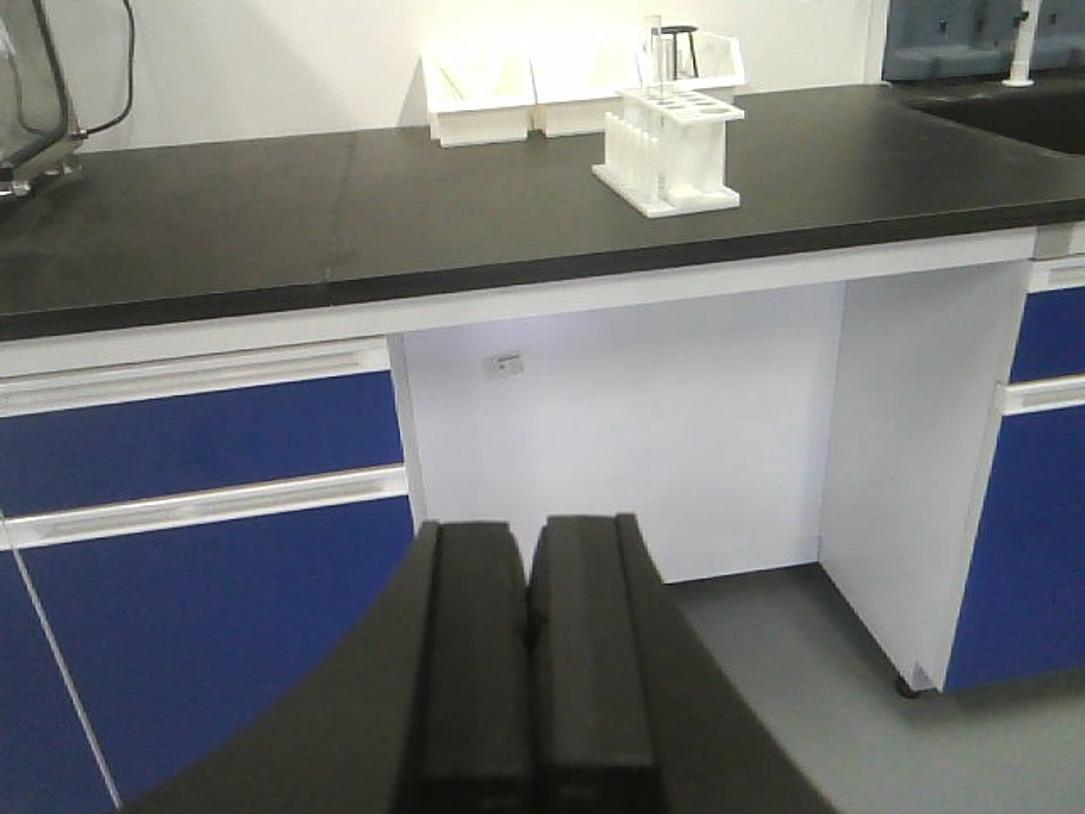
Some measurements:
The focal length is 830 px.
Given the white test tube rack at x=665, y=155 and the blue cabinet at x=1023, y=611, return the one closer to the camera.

That would be the white test tube rack.

